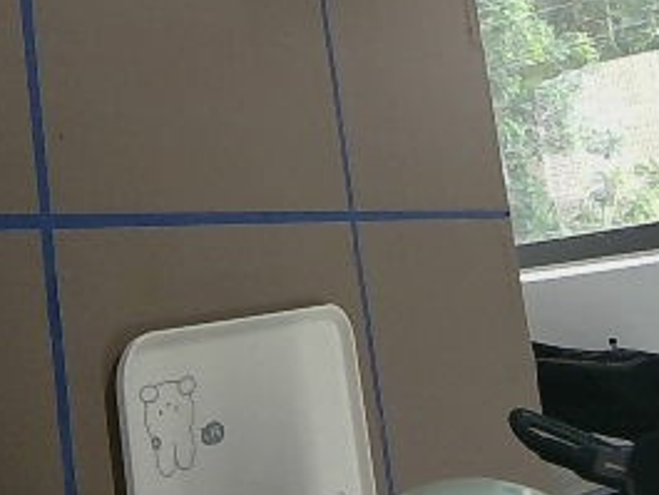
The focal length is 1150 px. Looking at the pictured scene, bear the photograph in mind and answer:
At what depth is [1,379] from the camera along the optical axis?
0.711 metres

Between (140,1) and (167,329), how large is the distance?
9.69 inches

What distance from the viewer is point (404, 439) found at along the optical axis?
112.1 centimetres

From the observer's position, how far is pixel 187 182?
88.8cm

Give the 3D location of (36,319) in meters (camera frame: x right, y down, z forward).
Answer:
(-0.182, 0.044, 0.740)

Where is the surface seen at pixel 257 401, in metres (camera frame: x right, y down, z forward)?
(-0.055, 0.118, 0.921)

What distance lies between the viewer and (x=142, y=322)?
0.824m

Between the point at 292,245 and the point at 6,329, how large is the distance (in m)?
0.333

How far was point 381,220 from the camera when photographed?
45.10 inches

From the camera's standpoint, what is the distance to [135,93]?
84.9cm

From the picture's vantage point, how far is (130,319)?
0.814 metres

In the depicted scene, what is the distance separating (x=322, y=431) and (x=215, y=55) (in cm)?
32.7

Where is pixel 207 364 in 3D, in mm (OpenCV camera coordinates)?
(-90, 85, 876)

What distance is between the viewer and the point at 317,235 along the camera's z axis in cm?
103.6

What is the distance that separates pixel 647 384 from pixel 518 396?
0.739m

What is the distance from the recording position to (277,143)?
3.286ft
